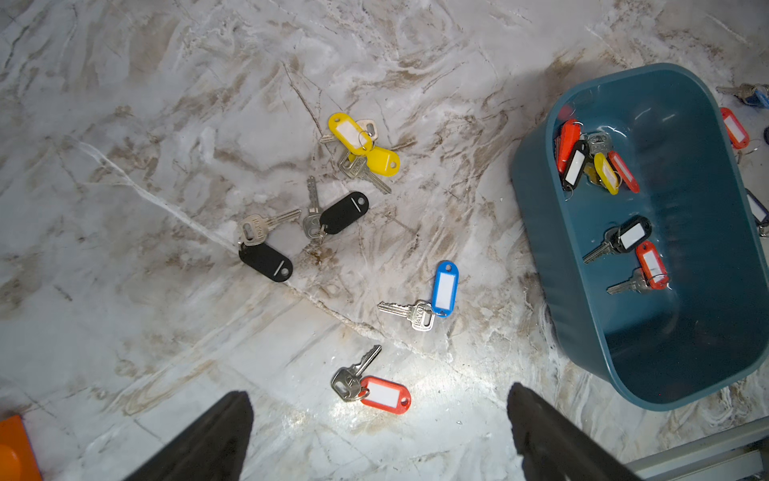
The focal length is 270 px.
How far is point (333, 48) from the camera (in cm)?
25.3
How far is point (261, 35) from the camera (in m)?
0.245
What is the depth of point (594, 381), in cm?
26.7
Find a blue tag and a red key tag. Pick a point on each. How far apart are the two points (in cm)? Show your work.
Blue tag: pixel (447, 276), depth ≈ 25.0 cm
Red key tag: pixel (388, 396), depth ≈ 23.8 cm
Difference in the image plane ≈ 11.2 cm
Depth difference = 25.0 - 23.8 = 1.2 cm
Straight-line distance = √(difference in the image plane² + depth difference²) = √(11.2² + 1.2²) = 11.3 cm
